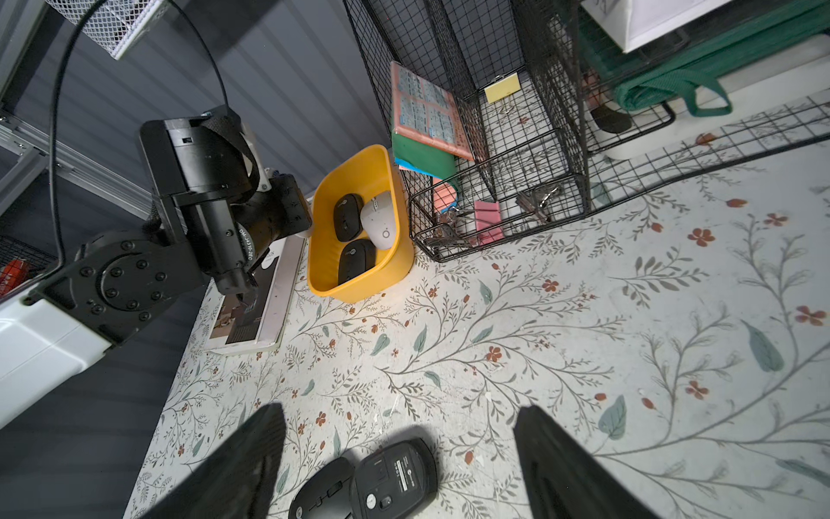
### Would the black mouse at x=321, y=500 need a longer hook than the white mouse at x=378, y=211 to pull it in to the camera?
no

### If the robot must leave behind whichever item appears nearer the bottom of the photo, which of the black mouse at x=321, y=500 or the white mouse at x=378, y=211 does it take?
the white mouse

